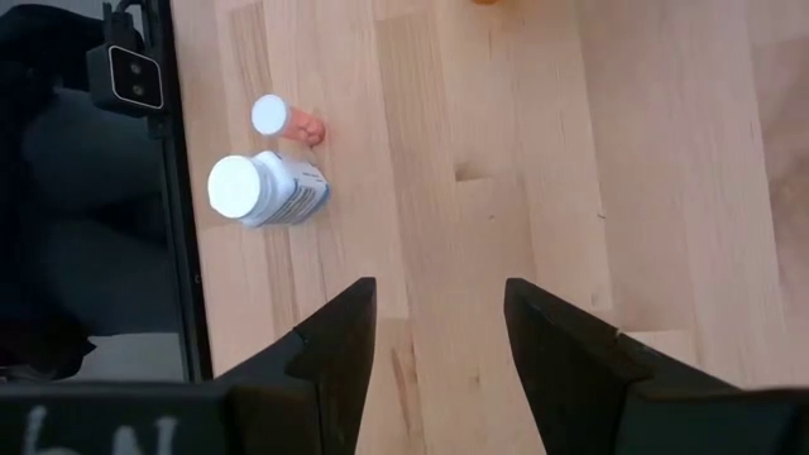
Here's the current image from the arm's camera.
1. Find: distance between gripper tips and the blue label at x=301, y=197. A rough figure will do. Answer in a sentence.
The blue label at x=301, y=197 lies roughly 20 centimeters from the fingertips.
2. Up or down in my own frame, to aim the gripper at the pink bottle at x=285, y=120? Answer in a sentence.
In the tool frame, the vertical direction toward the pink bottle at x=285, y=120 is up.
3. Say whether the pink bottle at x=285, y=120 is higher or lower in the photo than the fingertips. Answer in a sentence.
In the photo, the pink bottle at x=285, y=120 appears higher than the fingertips.
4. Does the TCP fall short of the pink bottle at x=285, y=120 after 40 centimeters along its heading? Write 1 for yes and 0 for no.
0
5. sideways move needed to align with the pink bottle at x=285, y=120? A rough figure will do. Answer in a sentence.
Compared with the fingertips, the pink bottle at x=285, y=120 sits off to the side by 9 centimeters left.
